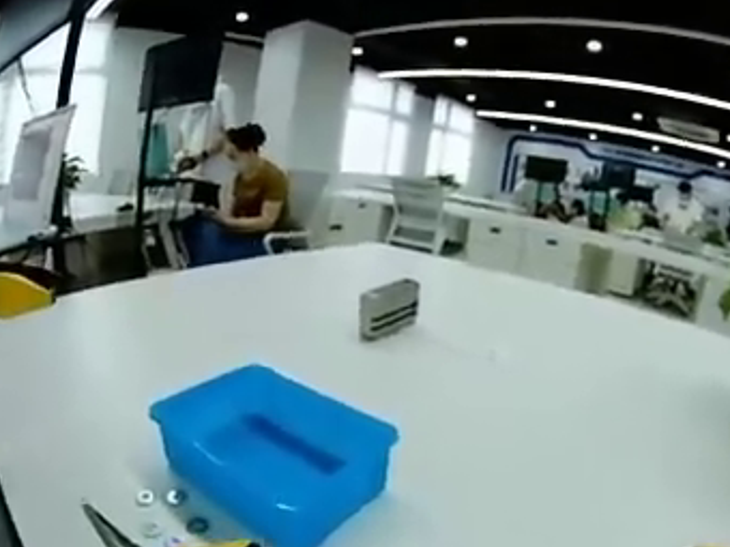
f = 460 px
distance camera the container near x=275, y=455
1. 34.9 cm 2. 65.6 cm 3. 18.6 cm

1. 34.9 cm

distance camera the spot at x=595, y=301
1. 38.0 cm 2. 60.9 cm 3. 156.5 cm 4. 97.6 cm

4. 97.6 cm

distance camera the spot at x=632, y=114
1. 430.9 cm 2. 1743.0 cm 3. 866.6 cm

1. 430.9 cm

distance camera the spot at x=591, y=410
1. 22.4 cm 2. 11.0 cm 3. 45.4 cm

3. 45.4 cm

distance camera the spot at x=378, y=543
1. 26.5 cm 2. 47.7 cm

1. 26.5 cm

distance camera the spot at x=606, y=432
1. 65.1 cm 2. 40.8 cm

2. 40.8 cm

